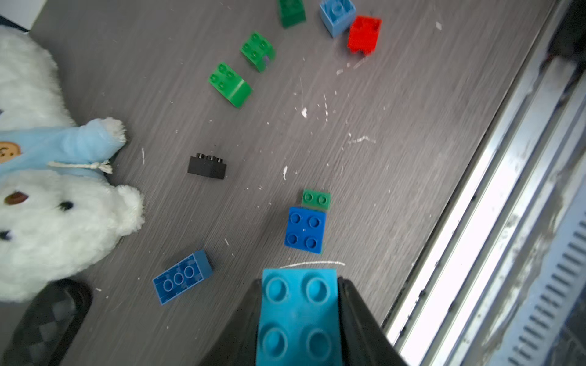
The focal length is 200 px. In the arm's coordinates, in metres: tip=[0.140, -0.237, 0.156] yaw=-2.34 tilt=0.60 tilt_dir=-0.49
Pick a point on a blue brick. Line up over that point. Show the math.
Blue brick: pixel (298, 336)
Going straight down, the gripper lands at: (298, 291)
Offset right in the image ≈ 0.003 m
Offset up in the image ≈ -0.005 m
Image right, in the arm's axes = (cos(yaw), sin(yaw)) = (cos(-2.34), sin(-2.34)) = (-0.696, -0.718)
Image up, in the arm's axes = (-sin(yaw), cos(yaw)) = (0.718, -0.696)
Move = offset right × image right + offset up × image up = 0.003 × (-0.696, -0.718) + (-0.005) × (0.718, -0.696) = (-0.006, 0.001) m
Target = tip + move = (0.140, -0.237) + (-0.006, 0.001) = (0.134, -0.236) m
Distance to move = √((-0.006)² + 0.001²) = 0.006 m
Lined up to begin with (within 0.02 m)? 0.006 < 0.02, so yes
